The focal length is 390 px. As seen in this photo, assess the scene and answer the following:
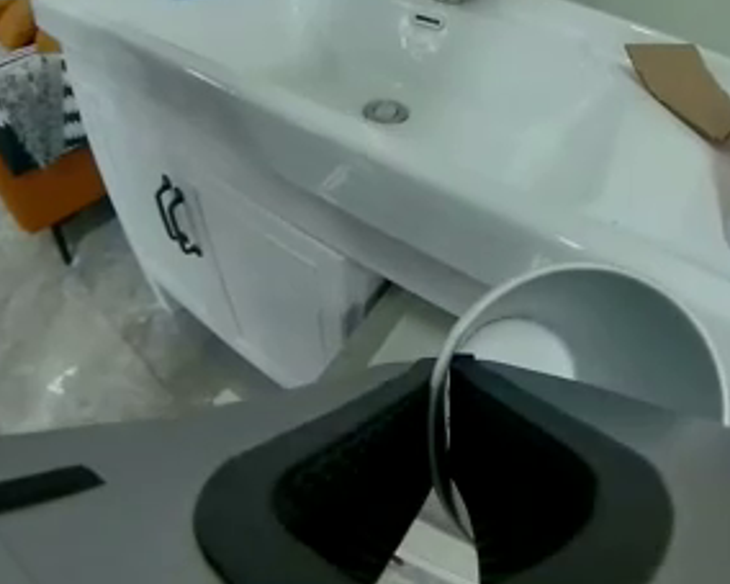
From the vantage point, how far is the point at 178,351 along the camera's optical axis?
3.238 ft

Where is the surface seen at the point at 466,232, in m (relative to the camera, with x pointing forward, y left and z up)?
(0.176, -0.047, 0.026)

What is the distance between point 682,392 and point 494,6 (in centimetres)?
57.3

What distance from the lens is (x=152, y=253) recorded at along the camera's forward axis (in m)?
0.792

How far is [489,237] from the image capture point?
170 mm

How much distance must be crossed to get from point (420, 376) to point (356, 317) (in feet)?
1.065

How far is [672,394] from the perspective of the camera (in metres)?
0.109

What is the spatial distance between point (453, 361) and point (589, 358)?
58mm

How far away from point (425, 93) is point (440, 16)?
0.119m

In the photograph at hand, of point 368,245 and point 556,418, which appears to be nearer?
point 556,418

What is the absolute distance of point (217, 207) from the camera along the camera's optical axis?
0.442 metres

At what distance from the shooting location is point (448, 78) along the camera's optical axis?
1.576ft

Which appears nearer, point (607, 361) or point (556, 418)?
point (556, 418)

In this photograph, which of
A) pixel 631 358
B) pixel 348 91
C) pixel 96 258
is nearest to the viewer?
pixel 631 358

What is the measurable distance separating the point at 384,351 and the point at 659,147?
13.35 inches

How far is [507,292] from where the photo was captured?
0.359 ft

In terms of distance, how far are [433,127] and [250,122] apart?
32.5 centimetres

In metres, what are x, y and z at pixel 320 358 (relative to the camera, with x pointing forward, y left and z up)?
(0.545, 0.060, -0.090)

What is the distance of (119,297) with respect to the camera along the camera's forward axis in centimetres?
106.5

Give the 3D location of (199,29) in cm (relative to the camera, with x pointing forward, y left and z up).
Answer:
(43.8, 24.5, 33.3)

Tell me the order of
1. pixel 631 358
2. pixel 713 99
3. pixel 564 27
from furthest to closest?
pixel 564 27 > pixel 713 99 > pixel 631 358

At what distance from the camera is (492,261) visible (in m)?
0.178
